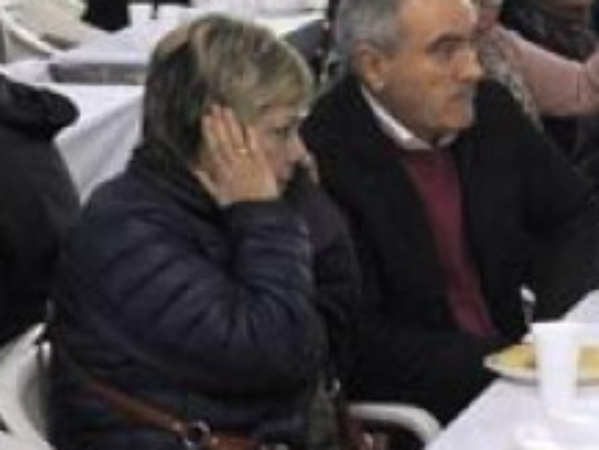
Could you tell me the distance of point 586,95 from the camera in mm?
6783

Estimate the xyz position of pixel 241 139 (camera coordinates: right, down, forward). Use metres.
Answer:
(-0.08, -0.12, 4.25)

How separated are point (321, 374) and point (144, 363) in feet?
1.24

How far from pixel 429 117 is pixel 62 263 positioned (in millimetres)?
986

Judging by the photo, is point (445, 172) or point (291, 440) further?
point (445, 172)

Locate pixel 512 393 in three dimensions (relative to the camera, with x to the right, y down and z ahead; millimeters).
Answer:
(294, 233, 4300)

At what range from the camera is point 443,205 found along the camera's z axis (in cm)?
521

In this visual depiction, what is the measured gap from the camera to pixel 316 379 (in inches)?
173

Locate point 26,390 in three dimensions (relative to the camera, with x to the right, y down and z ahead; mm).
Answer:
(-372, 225, 4276)

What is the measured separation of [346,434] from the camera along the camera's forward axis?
15.3 ft

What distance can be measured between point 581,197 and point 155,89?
1328 mm

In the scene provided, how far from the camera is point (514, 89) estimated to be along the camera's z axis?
625 cm

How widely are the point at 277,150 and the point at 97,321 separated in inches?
13.8

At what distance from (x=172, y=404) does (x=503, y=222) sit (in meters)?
1.21

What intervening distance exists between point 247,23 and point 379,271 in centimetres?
82

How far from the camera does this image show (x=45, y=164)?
5106 mm

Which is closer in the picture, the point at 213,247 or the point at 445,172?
the point at 213,247

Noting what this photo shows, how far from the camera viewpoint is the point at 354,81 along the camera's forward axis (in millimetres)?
5144

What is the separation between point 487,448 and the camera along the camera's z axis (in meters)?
4.00

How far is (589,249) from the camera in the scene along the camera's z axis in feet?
17.9
